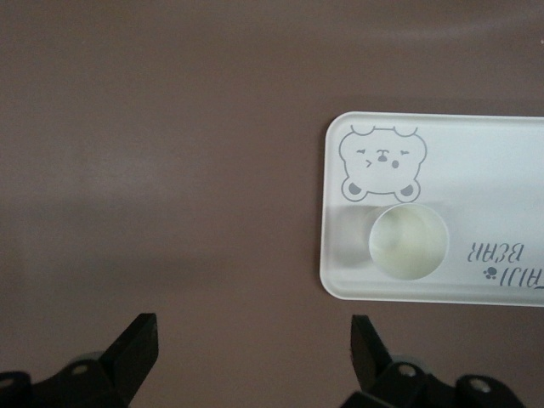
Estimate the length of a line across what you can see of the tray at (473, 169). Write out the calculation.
Physical span: about 22.2 cm
Opposite edges: (431, 301), (437, 114)
Apparent span = sqrt((437 - 431)^2 + (301 - 114)^2) = 187 px
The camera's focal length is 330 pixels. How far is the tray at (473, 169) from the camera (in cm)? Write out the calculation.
Distance from the camera = focal length * physical span / apparent span = 330 * 22.2 / 187 = 39.2 cm
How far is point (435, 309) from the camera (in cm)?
40.1
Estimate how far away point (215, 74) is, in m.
0.39
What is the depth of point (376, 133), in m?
0.39
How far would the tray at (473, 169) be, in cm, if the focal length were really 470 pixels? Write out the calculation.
Distance from the camera = focal length * physical span / apparent span = 470 * 22.2 / 187 = 55.8 cm
